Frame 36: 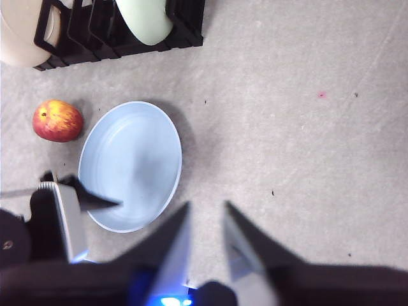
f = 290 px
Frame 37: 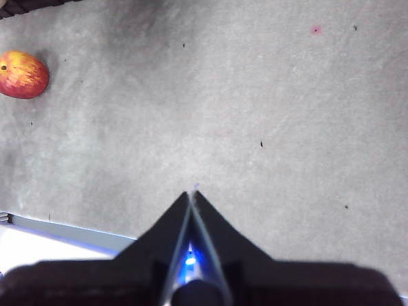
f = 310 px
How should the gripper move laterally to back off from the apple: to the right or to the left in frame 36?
right
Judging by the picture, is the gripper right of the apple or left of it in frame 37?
right
